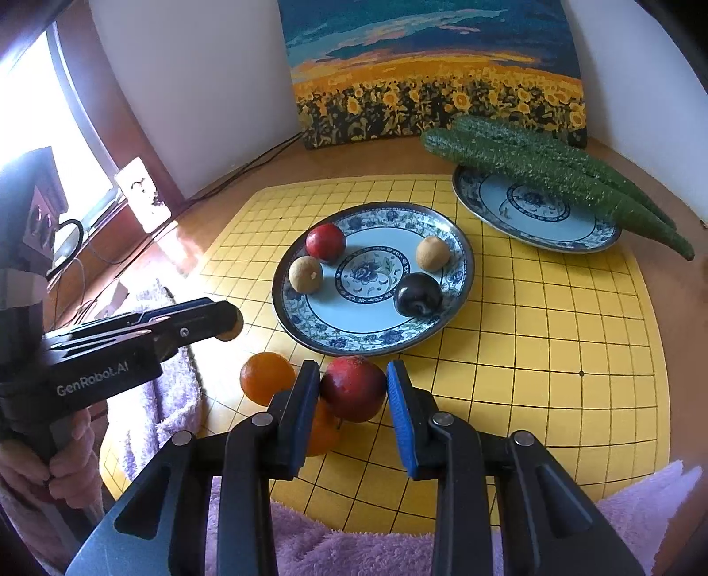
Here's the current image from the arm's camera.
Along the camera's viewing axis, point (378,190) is 280 millimeters out.
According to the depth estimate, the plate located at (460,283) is 166 millimeters from the camera.
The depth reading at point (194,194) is 494 millimeters.
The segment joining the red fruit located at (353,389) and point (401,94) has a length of 421 millimeters.
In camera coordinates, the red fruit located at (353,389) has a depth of 113 millimeters.
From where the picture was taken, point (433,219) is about 208 millimeters away.
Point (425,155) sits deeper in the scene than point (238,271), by 63 millimeters.
